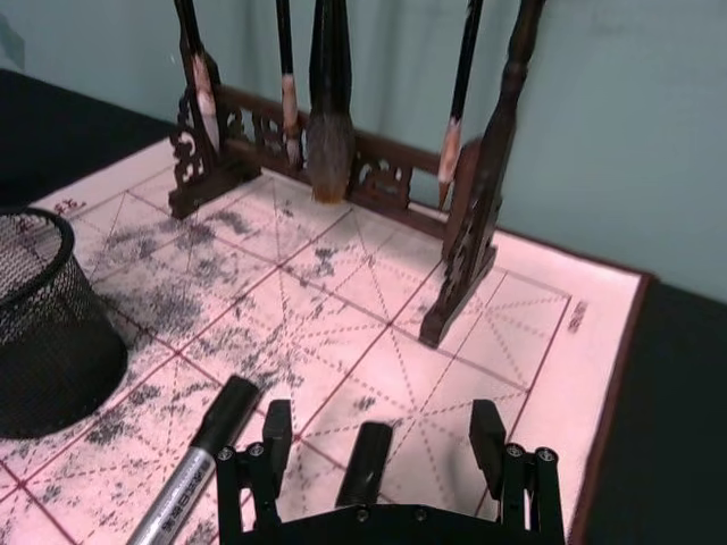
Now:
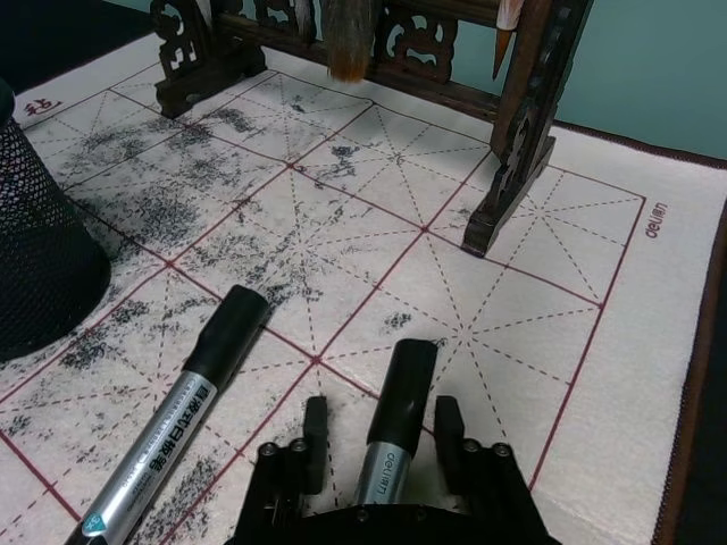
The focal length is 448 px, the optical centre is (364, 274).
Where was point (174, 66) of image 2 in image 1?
[185, 179]
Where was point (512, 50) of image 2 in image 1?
[452, 193]
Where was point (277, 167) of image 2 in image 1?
[269, 267]
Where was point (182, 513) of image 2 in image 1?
out of view
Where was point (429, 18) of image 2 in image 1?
[391, 164]
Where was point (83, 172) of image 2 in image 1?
[105, 268]
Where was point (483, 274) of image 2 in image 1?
[435, 363]
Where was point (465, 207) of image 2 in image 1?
[423, 304]
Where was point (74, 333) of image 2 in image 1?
[97, 413]
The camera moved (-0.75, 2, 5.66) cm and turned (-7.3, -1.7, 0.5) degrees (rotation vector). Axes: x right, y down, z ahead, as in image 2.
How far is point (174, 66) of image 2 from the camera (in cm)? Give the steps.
Same point in image 1: (185, 179)
Lens distortion: small
Corrected for the turn = (185, 179) rotated by (7.3, 1.7, -0.5) degrees = (193, 120)
Parallax in y = 120 - 66 = 54 px
Pixels from centre = 120 - 274 = -154 px
Depth = (focal length * move down - pixels from centre * move ahead) / parallax = (448 * 2 - (-154) * 5.66) / 54 = (896 - (-871.64)) / 54 = 1767.64 / 54 = 32.7 cm
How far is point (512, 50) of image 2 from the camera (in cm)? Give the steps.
Same point in image 1: (452, 193)
Lens distortion: small
Corrected for the turn = (452, 193) rotated by (7.3, 1.7, -0.5) degrees = (468, 131)
Parallax in y = 131 - 50 = 81 px
Pixels from centre = 131 - 274 = -143 px
Depth = (focal length * move down - pixels from centre * move ahead) / parallax = (448 * 2 - (-143) * 5.66) / 81 = (896 - (-809.38)) / 81 = 1705.38 / 81 = 21.1 cm
